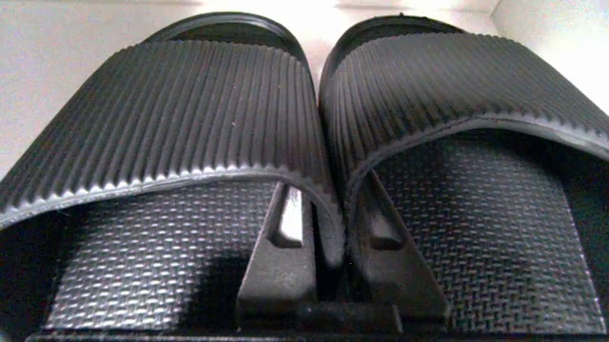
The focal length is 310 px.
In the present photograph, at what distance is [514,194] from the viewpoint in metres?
0.157

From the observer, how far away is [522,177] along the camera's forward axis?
160mm

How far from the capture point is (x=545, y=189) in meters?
0.157

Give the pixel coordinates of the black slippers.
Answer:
(190,123)
